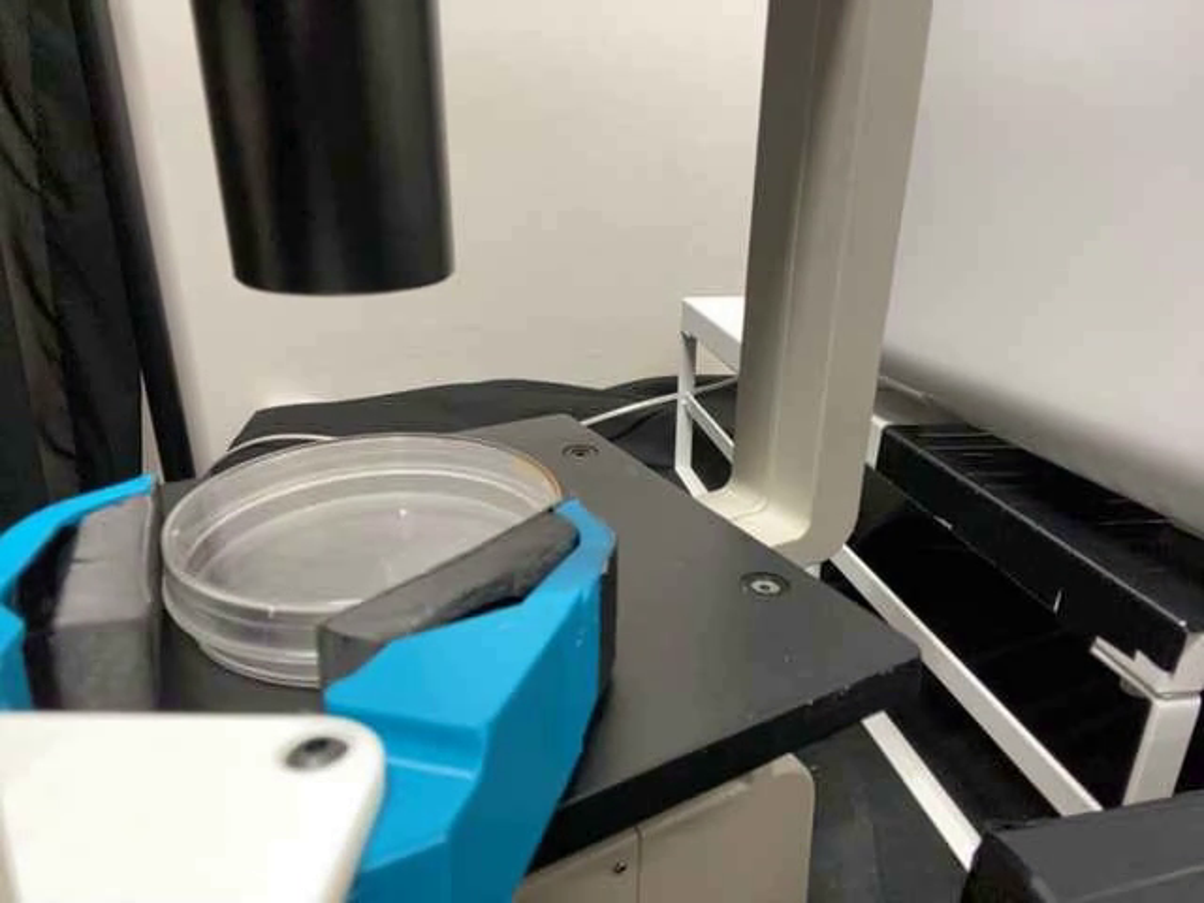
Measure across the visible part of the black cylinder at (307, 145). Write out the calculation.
Real size ~ 4.3 cm
Endpoints: (214, 151), (445, 137)
Size in the image = sqrt((445 - 214)**2 + (151 - 137)**2) = 231 px
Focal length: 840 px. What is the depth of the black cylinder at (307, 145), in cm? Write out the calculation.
Distance from the camera = focal length * real size / size in the image = 840 * 4.3 / 231 = 15.6 cm
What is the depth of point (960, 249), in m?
0.324
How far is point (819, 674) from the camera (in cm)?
18.4
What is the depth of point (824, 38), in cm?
21.8
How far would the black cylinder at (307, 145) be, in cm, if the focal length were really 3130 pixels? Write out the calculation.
Distance from the camera = focal length * real size / size in the image = 3130 * 4.3 / 231 = 58.3 cm
